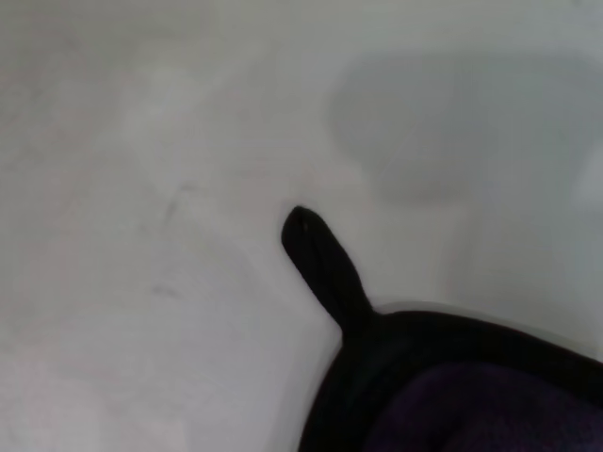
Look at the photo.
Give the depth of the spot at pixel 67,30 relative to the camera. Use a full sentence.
The photo places the spot at pixel 67,30 at a depth of 20.3 cm.
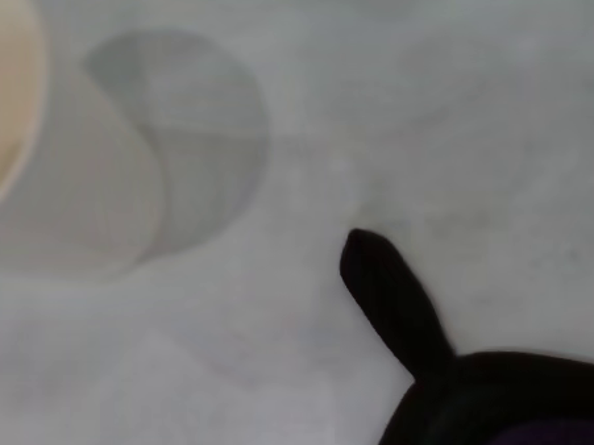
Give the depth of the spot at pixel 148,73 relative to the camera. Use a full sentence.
The photo places the spot at pixel 148,73 at a depth of 34.4 cm.
